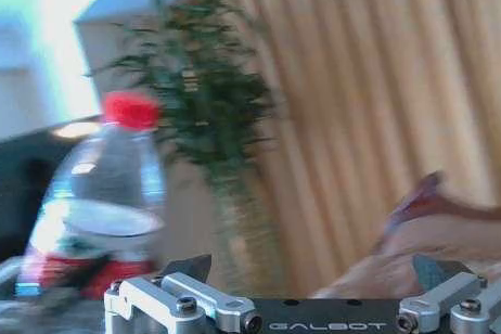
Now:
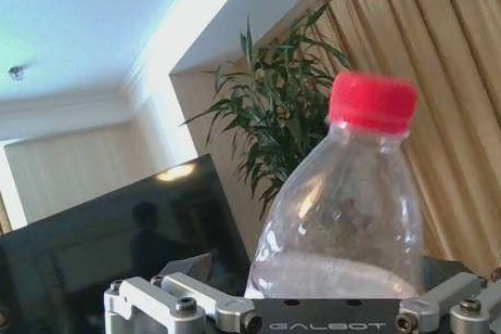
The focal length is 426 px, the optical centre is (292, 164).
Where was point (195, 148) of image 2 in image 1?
[98, 103]
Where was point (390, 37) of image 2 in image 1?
[307, 14]
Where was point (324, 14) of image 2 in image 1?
out of view
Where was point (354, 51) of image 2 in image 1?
[270, 23]
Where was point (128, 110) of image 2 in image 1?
[19, 54]
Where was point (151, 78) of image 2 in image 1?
[49, 23]
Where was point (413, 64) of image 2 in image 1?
[326, 44]
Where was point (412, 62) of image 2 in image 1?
[325, 41]
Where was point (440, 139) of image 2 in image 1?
[344, 119]
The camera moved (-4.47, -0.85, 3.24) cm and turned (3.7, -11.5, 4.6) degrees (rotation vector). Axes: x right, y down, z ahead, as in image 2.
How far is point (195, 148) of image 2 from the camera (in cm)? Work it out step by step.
Match in image 1: (98, 103)
Lens distortion: small
With the camera's turn undone = (98, 103) rotated by (-3.7, 11.5, -4.6) degrees = (192, 145)
Disparity in x = 192 − 195 = -3 px, too small to triangulate
Estimated depth ≈ 271.4 cm
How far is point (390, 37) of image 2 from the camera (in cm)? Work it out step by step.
Match in image 1: (307, 14)
Lens distortion: small
With the camera's turn undone = (307, 14) rotated by (-3.7, 11.5, -4.6) degrees = (382, 37)
Disparity in x = 382 − 390 = -8 px, too small to triangulate
Estimated depth ≈ 242.6 cm
